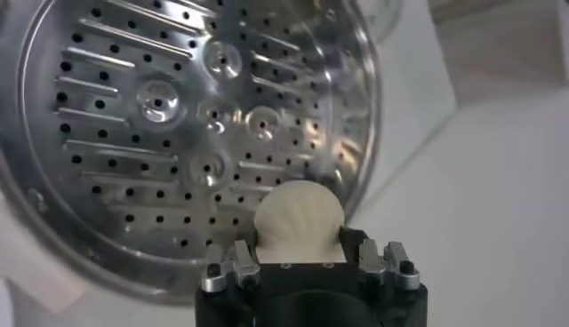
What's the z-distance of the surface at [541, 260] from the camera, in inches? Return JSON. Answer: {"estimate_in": 15.2}
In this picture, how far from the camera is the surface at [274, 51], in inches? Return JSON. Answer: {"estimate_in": 12.1}
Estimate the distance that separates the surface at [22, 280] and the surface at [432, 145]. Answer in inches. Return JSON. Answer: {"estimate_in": 27.3}
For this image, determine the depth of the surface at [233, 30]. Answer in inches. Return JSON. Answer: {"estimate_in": 11.1}
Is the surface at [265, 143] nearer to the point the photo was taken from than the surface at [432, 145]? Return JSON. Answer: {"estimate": true}
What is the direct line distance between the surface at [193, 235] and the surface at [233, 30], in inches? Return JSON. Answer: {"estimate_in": 8.0}
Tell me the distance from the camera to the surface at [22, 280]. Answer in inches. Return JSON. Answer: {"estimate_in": 7.3}
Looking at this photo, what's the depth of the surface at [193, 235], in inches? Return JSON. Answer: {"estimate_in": 11.2}
